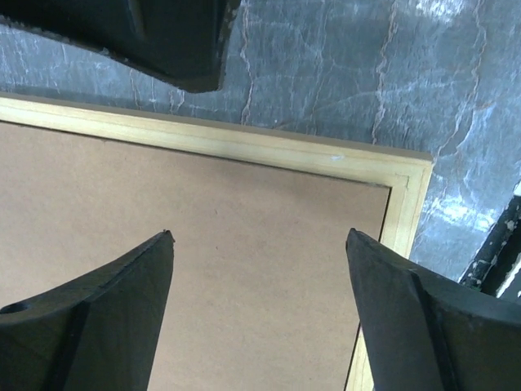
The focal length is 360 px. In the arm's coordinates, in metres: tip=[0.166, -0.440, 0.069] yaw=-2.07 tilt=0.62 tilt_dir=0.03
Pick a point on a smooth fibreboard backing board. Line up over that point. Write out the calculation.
Smooth fibreboard backing board: at (39, 201)
Going straight down, the gripper lands at: (287, 205)
Error right in the image ≈ -0.183 m
Error up in the image ≈ -0.021 m
Image right, in the arm's axes = (cos(yaw), sin(yaw)) = (cos(-2.07), sin(-2.07)) = (-0.479, -0.878)
Image up, in the arm's axes = (-sin(yaw), cos(yaw)) = (0.878, -0.479)
Move = error right × image right + error up × image up = -0.183 × (-0.479, -0.878) + (-0.021) × (0.878, -0.479) = (0.069, 0.171) m
Target = tip + move = (0.166, -0.440) + (0.069, 0.171) = (0.235, -0.269) m
Length of the move = √(0.069² + 0.171²) = 0.184 m
Already lined up (within 0.02 m)? 0.184 ≥ 0.02, so no
